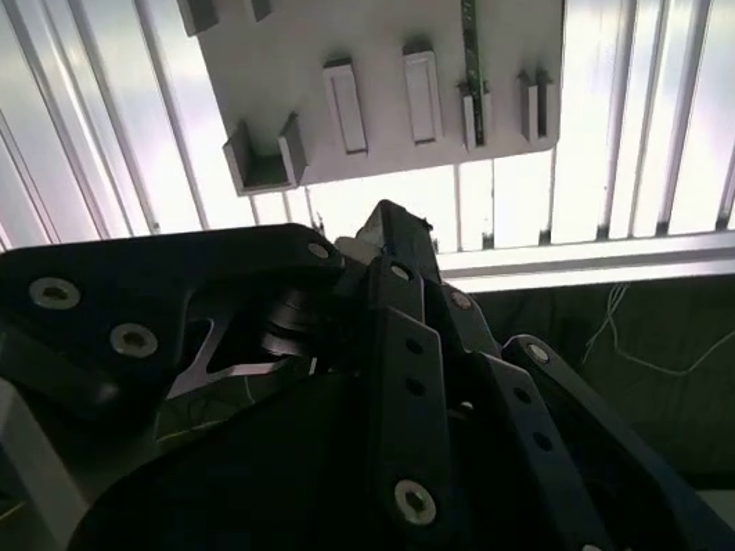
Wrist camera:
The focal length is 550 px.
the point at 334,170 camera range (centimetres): 35.8
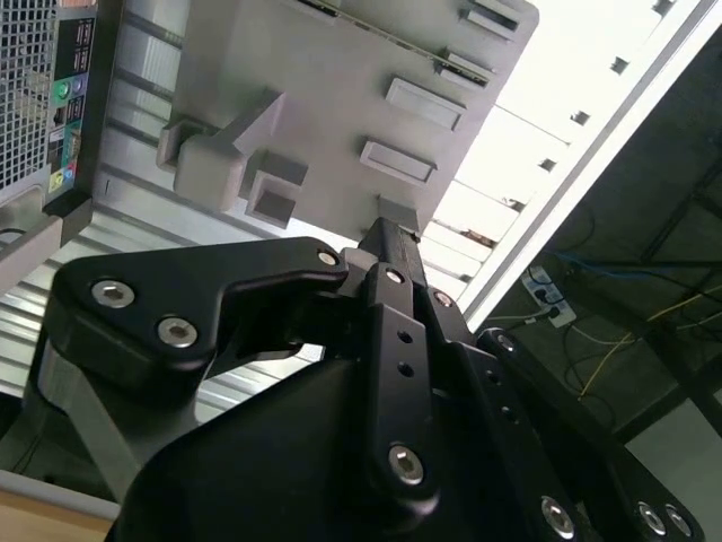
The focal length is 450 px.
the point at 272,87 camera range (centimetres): 32.0
